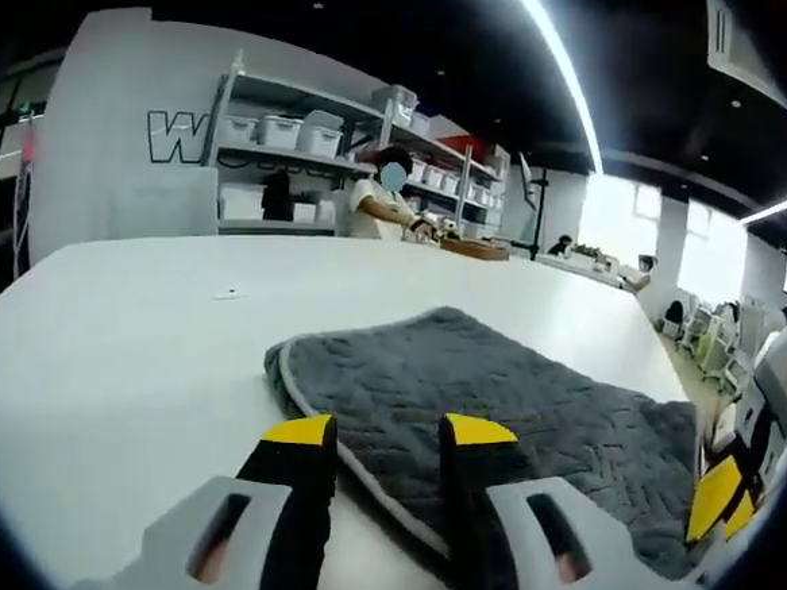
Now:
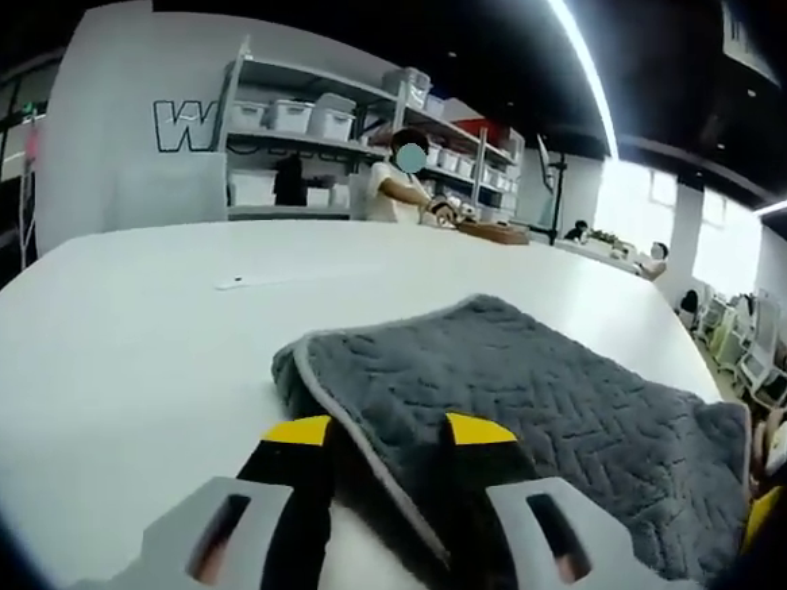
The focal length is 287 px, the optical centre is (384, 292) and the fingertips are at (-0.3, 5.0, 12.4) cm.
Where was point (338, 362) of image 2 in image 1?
[314, 359]
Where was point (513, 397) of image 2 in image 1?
[457, 389]
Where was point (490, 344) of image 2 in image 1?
[446, 349]
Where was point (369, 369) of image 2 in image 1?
[343, 362]
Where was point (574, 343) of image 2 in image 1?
[526, 349]
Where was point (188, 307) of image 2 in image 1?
[186, 313]
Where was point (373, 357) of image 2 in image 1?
[345, 356]
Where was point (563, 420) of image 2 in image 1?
[504, 409]
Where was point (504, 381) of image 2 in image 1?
[451, 377]
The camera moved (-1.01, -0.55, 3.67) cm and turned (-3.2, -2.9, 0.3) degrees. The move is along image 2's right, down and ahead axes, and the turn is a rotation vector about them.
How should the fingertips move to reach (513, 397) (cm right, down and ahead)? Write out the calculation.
Same point in image 1: (457, 389)
Lens distortion: too large to triangulate
Depth by eye ≈ 15.1 cm
Right of the camera ≈ 7.7 cm
Down from the camera ≈ 6.3 cm
From the fingertips = (right, down, depth) − fingertips = (7.7, 6.3, 15.1) − (-0.3, 5.0, 12.4) = (8.0, 1.3, 2.7) cm
If I closed now, would that point be between the fingertips? no
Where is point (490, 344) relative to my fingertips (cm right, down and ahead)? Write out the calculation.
Same point in image 1: (446, 349)
Lens distortion: too large to triangulate
Depth by eye ≈ 21.5 cm
Right of the camera ≈ 8.5 cm
Down from the camera ≈ 4.2 cm
From the fingertips = (right, down, depth) − fingertips = (8.5, 4.2, 21.5) − (-0.3, 5.0, 12.4) = (8.8, -0.8, 9.1) cm
If I closed now, would that point be between the fingertips? no
